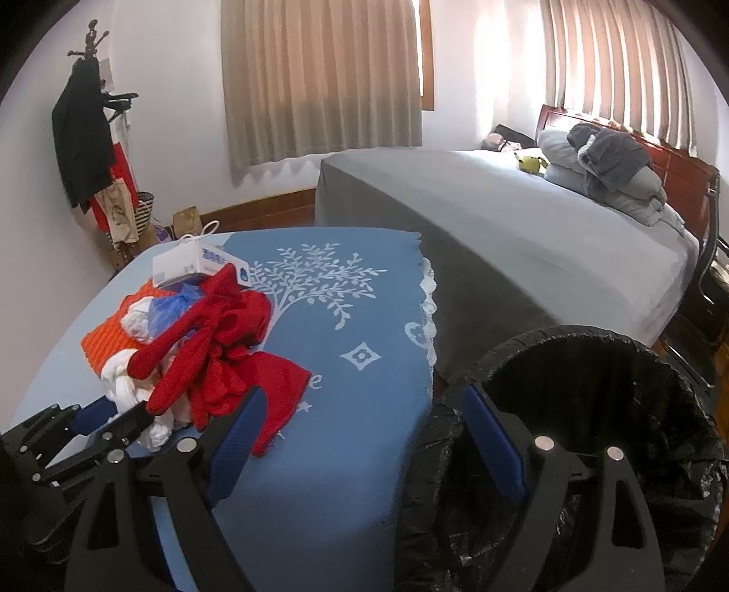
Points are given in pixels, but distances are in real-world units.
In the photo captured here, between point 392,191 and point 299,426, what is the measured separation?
2.788 feet

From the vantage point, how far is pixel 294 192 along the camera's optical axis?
204.8 cm

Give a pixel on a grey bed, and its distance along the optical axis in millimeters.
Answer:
(524, 228), 560 millimeters

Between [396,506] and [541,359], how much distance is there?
0.572ft

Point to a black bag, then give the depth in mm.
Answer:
(592, 387), 214 mm

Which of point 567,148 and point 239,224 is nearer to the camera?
point 567,148

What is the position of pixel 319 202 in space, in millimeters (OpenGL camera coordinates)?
(-285, 666, -1633)

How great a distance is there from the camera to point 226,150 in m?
1.640

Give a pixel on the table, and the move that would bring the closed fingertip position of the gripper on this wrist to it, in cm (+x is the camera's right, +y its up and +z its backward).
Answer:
(342, 456), offset (-1.7, -6.0, -3.9)

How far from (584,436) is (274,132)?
2185 millimetres

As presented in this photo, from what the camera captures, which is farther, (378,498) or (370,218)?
(370,218)

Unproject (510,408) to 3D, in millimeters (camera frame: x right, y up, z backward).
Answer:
(125, -84, -209)

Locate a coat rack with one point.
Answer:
(90, 44)

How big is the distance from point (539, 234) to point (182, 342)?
0.675m

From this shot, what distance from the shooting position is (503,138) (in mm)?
2112

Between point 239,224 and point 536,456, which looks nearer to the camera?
point 536,456

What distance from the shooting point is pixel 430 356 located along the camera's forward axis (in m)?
0.257

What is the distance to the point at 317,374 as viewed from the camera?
0.226 m

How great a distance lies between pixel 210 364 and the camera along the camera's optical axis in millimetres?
193

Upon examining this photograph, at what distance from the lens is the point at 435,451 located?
14.7 cm

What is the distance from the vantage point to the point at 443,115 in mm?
2058
